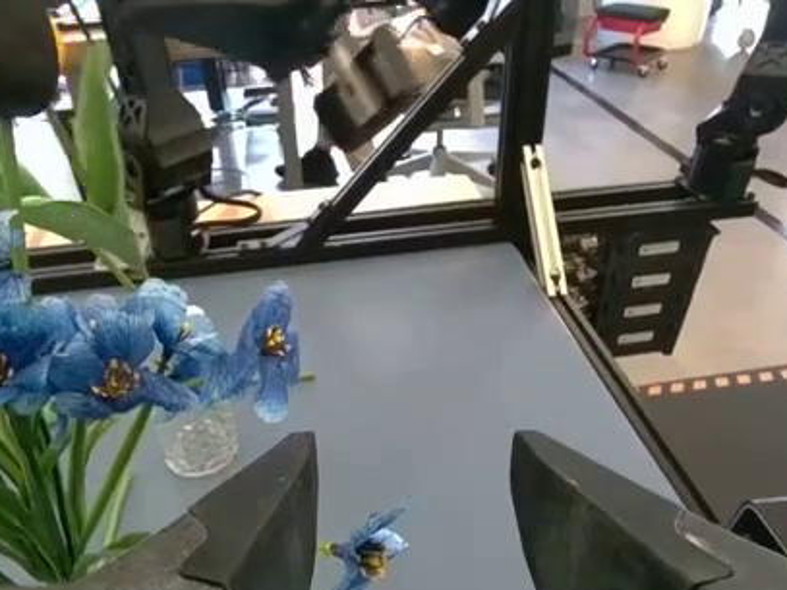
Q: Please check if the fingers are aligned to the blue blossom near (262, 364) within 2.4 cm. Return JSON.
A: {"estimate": false}
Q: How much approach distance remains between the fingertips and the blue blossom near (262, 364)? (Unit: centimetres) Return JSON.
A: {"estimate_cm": 6.2}
